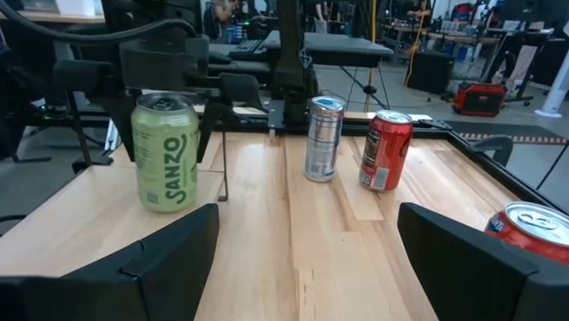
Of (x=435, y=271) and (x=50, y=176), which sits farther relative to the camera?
(x=50, y=176)

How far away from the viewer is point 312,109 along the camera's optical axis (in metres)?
0.461

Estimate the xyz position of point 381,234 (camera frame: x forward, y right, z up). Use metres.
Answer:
(0.393, 0.129, -0.099)

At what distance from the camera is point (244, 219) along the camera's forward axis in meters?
0.407

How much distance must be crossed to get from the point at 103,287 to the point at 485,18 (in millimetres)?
5120

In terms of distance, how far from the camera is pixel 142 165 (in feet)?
0.987

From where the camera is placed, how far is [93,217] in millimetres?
329

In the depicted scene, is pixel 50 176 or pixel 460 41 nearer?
pixel 50 176

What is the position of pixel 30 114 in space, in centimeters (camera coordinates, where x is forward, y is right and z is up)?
(66.7, -57.7, 10.4)

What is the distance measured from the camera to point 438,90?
426.0 centimetres

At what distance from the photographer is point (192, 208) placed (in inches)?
13.66

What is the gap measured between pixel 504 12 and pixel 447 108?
1.365m

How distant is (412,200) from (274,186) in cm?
22.2

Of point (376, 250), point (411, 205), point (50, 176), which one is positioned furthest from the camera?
point (50, 176)

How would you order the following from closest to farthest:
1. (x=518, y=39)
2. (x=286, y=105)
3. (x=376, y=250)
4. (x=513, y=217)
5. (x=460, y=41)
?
(x=513, y=217)
(x=376, y=250)
(x=286, y=105)
(x=518, y=39)
(x=460, y=41)

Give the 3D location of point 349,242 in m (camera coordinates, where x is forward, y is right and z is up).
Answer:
(0.377, 0.083, -0.105)

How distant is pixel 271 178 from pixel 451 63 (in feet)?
14.755

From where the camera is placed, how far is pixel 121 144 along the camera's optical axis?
593mm

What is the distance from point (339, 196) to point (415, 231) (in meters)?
0.379

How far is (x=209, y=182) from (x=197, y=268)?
0.323m

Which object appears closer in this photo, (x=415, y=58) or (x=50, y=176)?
(x=50, y=176)

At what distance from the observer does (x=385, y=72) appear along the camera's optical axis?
5176 mm

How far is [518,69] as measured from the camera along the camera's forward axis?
371.9 centimetres
